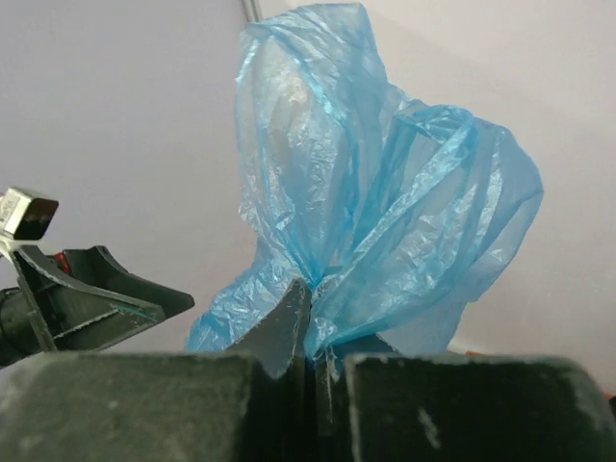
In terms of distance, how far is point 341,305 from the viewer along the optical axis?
10.8 cm

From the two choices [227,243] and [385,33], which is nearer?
[385,33]

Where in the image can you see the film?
(373, 192)

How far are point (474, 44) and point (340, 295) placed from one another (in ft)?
2.175

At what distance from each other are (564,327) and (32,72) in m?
1.011

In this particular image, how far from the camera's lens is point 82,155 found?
0.750m

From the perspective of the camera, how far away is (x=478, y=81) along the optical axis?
66.5 centimetres

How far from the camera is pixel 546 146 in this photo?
24.97 inches

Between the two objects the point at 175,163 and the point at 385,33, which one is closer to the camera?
the point at 385,33

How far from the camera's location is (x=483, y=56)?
2.108 ft

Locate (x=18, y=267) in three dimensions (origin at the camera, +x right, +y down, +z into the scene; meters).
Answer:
(-0.216, 0.027, 0.314)

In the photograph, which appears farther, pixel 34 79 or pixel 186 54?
pixel 186 54

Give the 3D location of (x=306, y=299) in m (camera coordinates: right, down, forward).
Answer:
(0.000, 0.018, 0.111)

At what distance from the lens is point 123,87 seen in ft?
2.553

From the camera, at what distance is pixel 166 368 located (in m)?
0.033

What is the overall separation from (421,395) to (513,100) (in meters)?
0.717

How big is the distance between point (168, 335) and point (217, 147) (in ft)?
1.414

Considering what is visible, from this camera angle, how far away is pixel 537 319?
771 millimetres
